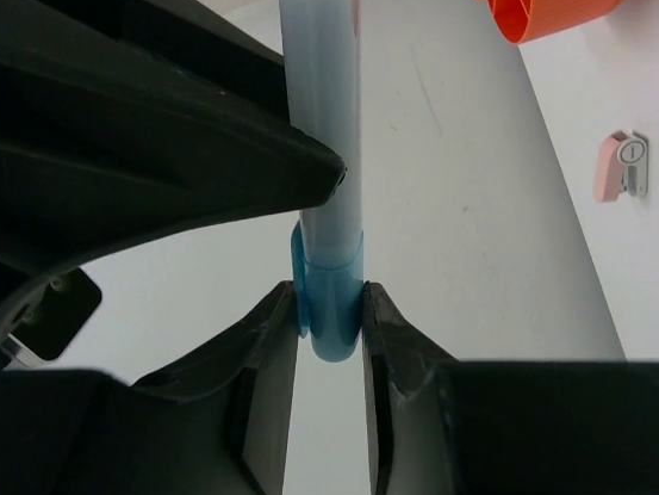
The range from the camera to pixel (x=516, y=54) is 74 cm.
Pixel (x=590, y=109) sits 49 cm from the camera.
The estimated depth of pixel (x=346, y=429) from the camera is 72 cm.
